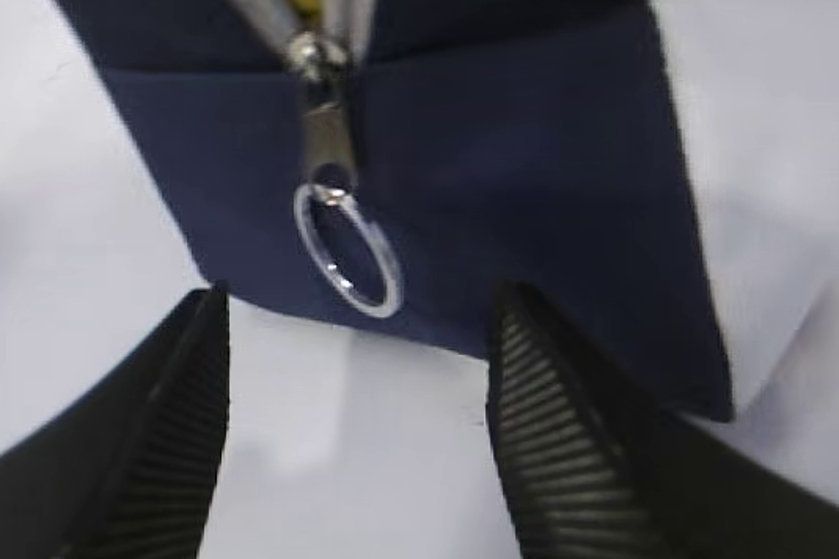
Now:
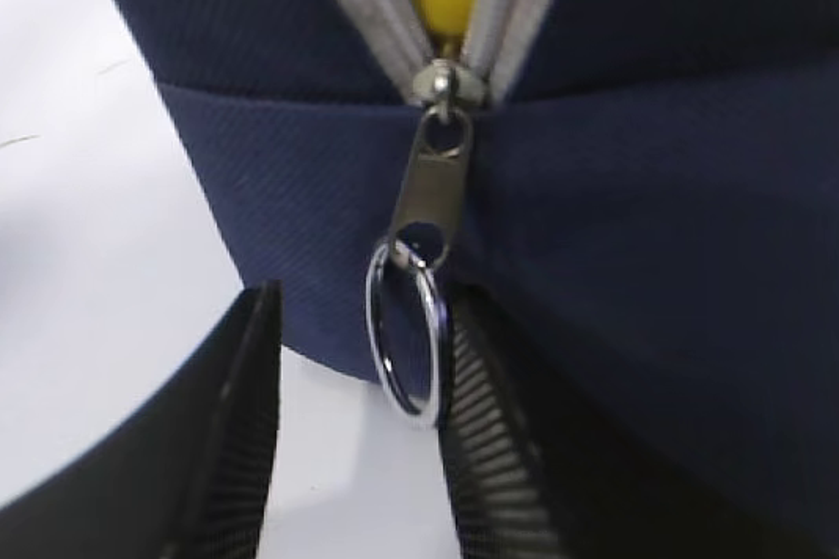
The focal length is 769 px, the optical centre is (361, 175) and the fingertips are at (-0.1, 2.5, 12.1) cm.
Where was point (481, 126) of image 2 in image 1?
[351, 84]
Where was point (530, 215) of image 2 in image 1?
[412, 151]
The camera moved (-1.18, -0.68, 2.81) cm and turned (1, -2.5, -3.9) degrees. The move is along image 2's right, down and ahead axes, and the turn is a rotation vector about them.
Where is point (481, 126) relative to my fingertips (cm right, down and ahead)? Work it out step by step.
In image 1: (351, 84)
Lens distortion: small
Corrected for the turn = (351, 84) rotated by (-1, 2.5, 3.9) degrees = (390, 98)
Shift in x = 390 - 481 = -91 px
Pixels from centre = 390 - 361 = 29 px
Depth = (focal length * move right - pixels from centre * move ahead) / shift = (769 * (-1.18) - 29 * 2.81) / (-91) = (-907.42 - 81.49) / (-91) = -988.91 / (-91) = 10.9 cm
Right of the camera = (x - centre x) * depth / focal length = (481 - 361) * 10.9 / 769 = 1.7 cm
Down from the camera = (y - centre y) * depth / focal length = (126 - 175) * 10.9 / 769 = -0.7 cm
Offset = (right, down, depth) - fingertips = (1.7, -0.7, 10.9) - (-0.1, 2.5, 12.1) = (1.8, -3.2, -1.2) cm
Would the fingertips close on that exact spot? no
